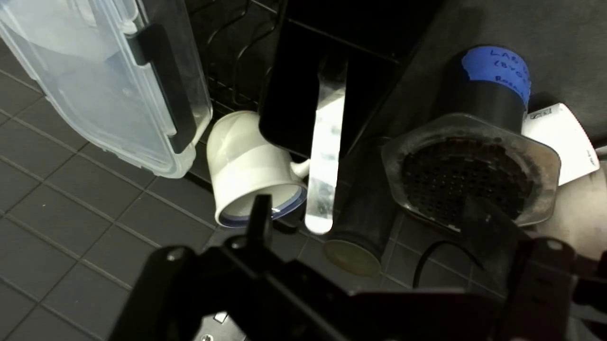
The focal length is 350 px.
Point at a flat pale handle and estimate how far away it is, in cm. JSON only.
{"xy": [327, 156], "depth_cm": 20.3}
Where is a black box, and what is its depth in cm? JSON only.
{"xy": [294, 104], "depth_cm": 18.9}
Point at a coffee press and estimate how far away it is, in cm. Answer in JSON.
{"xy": [478, 180], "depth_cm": 19.9}
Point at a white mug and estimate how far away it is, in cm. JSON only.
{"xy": [252, 161], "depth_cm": 30.9}
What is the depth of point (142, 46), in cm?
20.2
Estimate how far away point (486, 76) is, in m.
0.240
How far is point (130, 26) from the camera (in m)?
0.193
